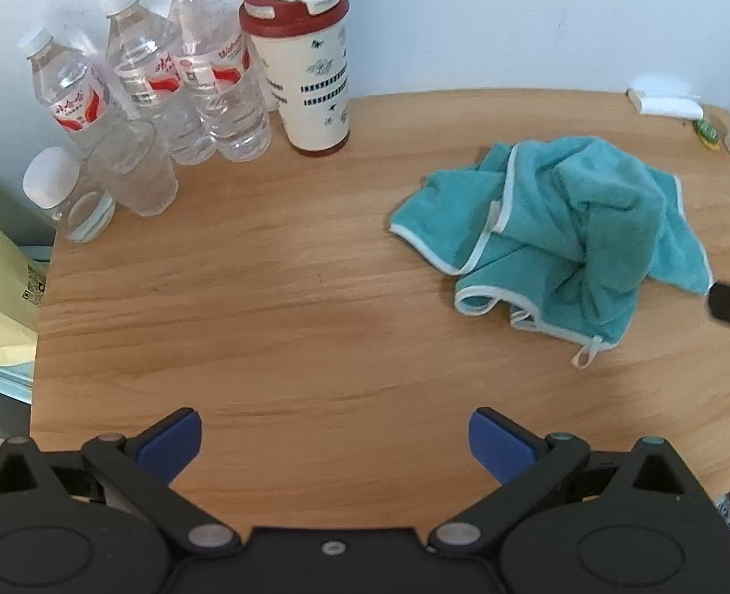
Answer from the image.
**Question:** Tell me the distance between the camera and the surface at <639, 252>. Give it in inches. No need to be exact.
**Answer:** 11 inches

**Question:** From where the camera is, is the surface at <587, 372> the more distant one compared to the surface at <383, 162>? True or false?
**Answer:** false

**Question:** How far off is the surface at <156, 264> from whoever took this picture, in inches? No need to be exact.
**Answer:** 16 inches

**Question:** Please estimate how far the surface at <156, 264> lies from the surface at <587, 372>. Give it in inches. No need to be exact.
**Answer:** 17 inches

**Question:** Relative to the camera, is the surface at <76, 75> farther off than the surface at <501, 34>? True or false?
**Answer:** false

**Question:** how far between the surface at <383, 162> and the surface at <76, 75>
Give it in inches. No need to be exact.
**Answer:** 13 inches

